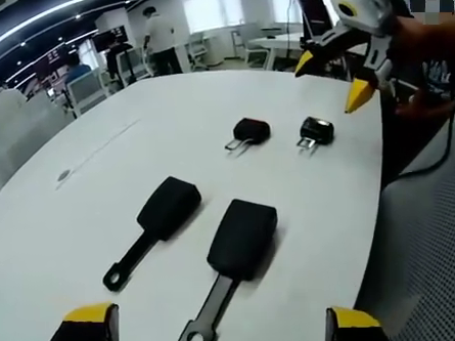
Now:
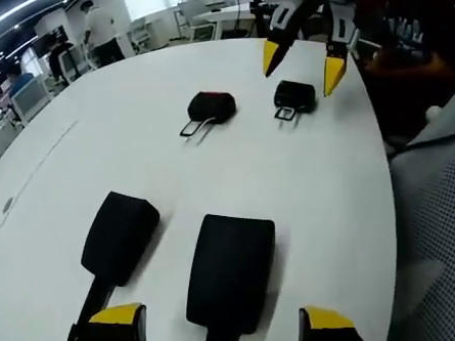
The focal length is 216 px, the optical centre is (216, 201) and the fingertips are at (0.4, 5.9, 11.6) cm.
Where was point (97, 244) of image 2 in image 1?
[154, 207]
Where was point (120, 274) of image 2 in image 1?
[164, 232]
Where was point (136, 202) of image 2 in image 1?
[187, 186]
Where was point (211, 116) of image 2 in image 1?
[249, 137]
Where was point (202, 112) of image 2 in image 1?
[244, 133]
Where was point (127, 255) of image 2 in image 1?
[174, 218]
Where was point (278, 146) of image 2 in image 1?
[296, 168]
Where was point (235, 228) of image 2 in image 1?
[250, 210]
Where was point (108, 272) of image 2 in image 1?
[158, 227]
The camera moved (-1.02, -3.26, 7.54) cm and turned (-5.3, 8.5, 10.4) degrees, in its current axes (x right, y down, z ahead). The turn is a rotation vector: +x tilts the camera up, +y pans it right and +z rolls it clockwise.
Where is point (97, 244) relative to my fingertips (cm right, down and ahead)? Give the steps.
Same point in image 1: (154, 207)
Lens distortion: too large to triangulate
Estimated depth ≈ 15.0 cm
Right of the camera ≈ -9.4 cm
Down from the camera ≈ 3.4 cm
From the fingertips = (right, down, depth) - fingertips = (-9.4, 3.4, 15.0) - (0.4, 5.9, 11.6) = (-9.8, -2.5, 3.4) cm
Between the fingers? no
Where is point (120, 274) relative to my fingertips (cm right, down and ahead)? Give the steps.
Same point in image 1: (164, 232)
Lens distortion: too large to triangulate
Estimated depth ≈ 14.8 cm
Right of the camera ≈ -7.5 cm
Down from the camera ≈ 5.6 cm
From the fingertips = (right, down, depth) - fingertips = (-7.5, 5.6, 14.8) - (0.4, 5.9, 11.6) = (-7.9, -0.3, 3.2) cm
Between the fingers? no
